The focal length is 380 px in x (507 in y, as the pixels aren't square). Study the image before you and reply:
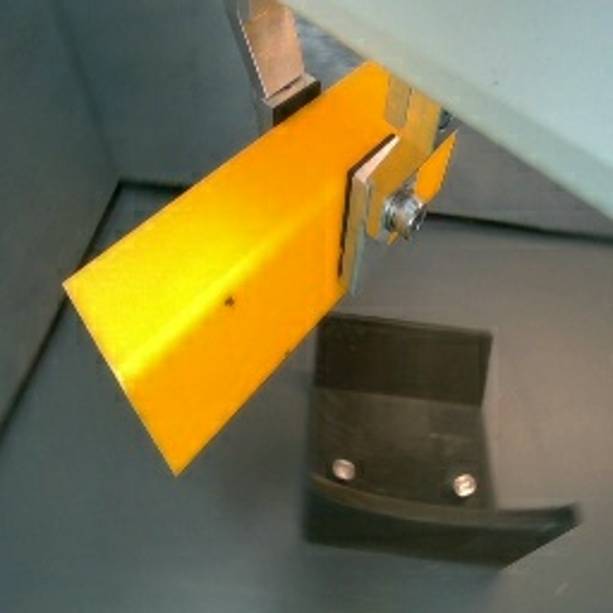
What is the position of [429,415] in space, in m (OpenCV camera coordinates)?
(0.090, 0.055, 0.259)

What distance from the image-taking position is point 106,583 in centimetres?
21.3

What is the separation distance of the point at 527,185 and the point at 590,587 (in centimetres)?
25.0

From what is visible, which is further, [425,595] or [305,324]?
[425,595]

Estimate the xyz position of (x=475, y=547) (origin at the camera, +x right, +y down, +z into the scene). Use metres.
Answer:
(0.096, 0.097, 0.202)

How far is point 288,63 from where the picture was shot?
137mm

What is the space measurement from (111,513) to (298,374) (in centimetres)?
13.9

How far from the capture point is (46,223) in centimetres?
29.9

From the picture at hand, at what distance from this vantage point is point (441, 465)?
243 millimetres

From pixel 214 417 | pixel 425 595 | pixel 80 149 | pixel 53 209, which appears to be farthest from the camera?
pixel 80 149

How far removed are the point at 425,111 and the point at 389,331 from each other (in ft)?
0.543

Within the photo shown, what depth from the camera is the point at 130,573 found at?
21.6cm

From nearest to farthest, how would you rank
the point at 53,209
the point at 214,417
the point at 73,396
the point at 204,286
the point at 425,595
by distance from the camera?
the point at 204,286 → the point at 214,417 → the point at 425,595 → the point at 73,396 → the point at 53,209

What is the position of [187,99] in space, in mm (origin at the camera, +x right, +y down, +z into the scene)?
(-105, -149, 353)

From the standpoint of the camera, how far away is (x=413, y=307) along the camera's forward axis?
1.020 feet

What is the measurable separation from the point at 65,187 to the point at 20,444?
0.162m

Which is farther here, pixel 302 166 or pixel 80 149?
pixel 80 149

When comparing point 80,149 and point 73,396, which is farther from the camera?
point 80,149

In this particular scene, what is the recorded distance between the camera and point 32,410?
26.0cm

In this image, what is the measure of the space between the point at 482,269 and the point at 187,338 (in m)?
0.307

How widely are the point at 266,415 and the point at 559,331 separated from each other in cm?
24.2

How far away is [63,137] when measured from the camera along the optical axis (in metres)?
0.327

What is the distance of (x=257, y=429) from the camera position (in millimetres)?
259
